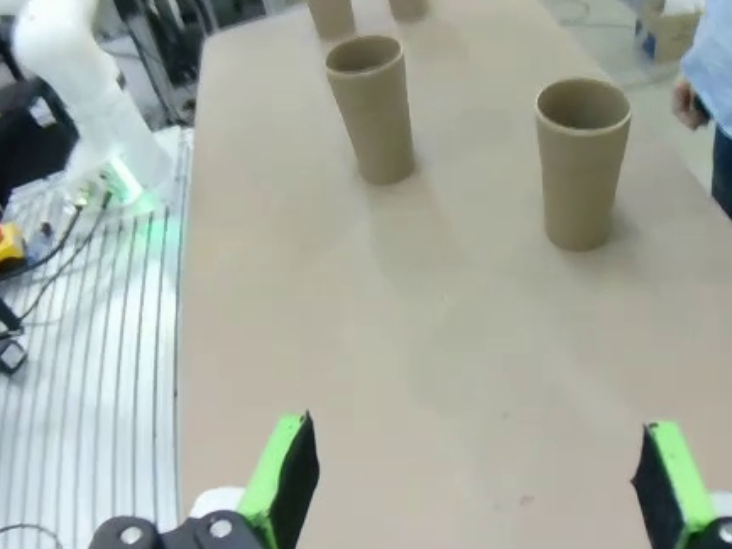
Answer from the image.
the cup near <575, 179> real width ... 7 cm.
